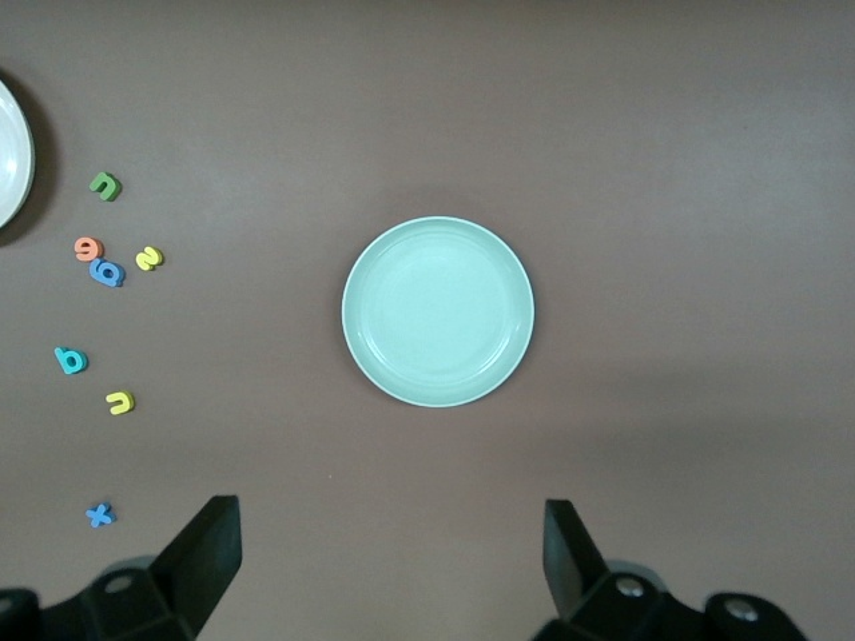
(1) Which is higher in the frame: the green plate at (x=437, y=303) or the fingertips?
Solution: The green plate at (x=437, y=303)
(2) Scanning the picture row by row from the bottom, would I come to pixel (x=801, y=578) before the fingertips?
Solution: Yes
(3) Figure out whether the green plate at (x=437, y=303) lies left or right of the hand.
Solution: Right
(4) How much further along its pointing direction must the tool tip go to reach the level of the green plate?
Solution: Around 15.6 in
